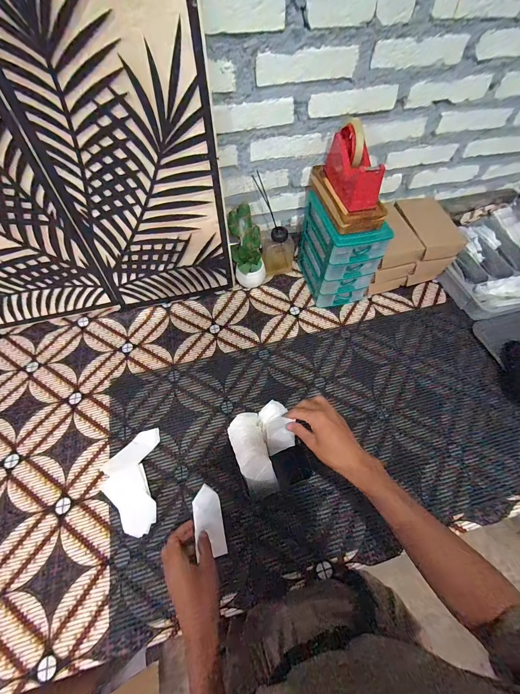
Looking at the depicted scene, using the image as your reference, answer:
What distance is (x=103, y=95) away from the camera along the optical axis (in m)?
0.452

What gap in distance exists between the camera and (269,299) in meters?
0.780

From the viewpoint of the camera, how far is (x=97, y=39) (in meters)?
0.407

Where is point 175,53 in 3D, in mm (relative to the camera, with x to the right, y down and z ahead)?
(-127, -440, 436)

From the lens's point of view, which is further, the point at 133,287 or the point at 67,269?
the point at 133,287

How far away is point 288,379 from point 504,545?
128.2cm

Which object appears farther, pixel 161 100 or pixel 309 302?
pixel 309 302

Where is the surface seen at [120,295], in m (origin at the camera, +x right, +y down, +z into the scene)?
(-0.352, -0.130, 0.733)

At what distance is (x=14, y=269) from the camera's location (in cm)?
61.7

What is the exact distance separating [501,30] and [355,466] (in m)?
0.830

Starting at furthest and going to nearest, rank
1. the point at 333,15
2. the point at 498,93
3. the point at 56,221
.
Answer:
1. the point at 498,93
2. the point at 56,221
3. the point at 333,15

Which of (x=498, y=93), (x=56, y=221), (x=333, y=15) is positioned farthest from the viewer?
(x=498, y=93)

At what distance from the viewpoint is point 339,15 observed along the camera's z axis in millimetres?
472

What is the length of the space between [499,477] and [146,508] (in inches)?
25.70

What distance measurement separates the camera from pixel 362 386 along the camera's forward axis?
25.60 inches

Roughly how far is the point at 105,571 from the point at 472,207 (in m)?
1.229

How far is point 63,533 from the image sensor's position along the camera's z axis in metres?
0.504

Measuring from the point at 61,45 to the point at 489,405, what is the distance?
95.9cm

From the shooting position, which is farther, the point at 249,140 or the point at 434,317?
the point at 434,317

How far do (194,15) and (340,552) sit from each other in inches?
33.38

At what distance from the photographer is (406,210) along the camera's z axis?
33.06 inches

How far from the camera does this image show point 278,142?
23.92 inches

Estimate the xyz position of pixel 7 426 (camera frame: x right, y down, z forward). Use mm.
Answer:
(-517, 162, 595)
